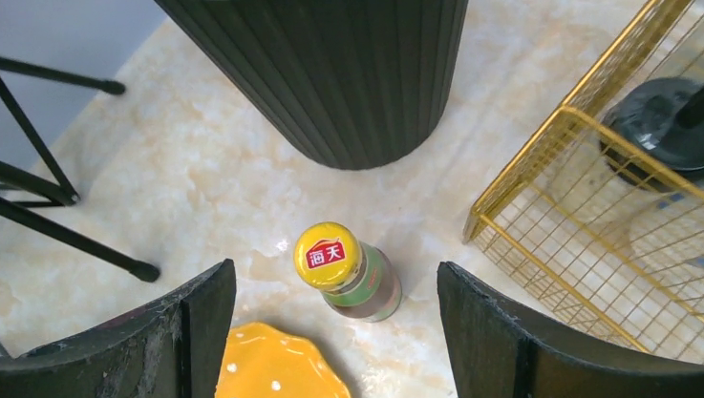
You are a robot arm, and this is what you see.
From the lens, the spot at pixel <266, 224> is about 41.6 cm away.
From the look of it, the spot at pixel <628, 238> is 30.1 cm from the camera.
Measured from the camera, the spot at pixel <204, 157> sits behind the spot at pixel <93, 356> by 38.9 cm.
The Euclidean distance from the spot at pixel <204, 157> to the spot at pixel <628, 238> measures 40.3 cm.
Between the spot at pixel <41, 3> and the spot at pixel <427, 35>, the one closer to the camera is the spot at pixel <427, 35>.
Relative to the camera, the spot at pixel <387, 31> sits at a depth of 22.1 cm.
The spot at pixel <387, 31> and the spot at pixel <427, 35> sit about 4.0 cm from each other.
Measured point to point, the spot at pixel <93, 356> and the spot at pixel <41, 3> are 54.1 cm apart.
